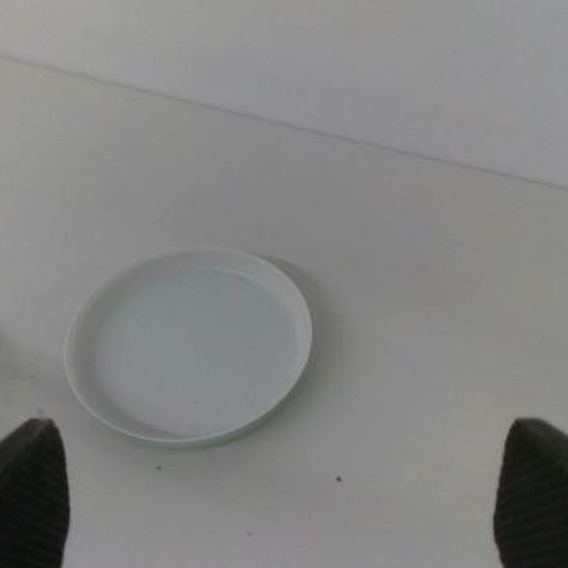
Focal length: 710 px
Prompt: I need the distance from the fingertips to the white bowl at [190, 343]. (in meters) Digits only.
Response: 0.442

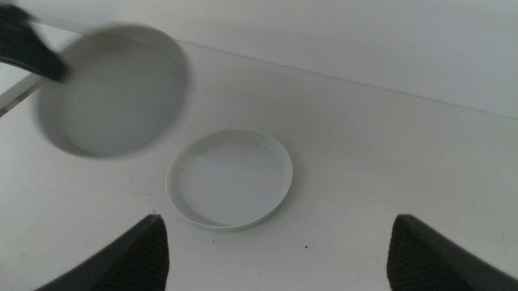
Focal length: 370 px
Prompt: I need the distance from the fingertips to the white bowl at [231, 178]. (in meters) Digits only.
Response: 0.437

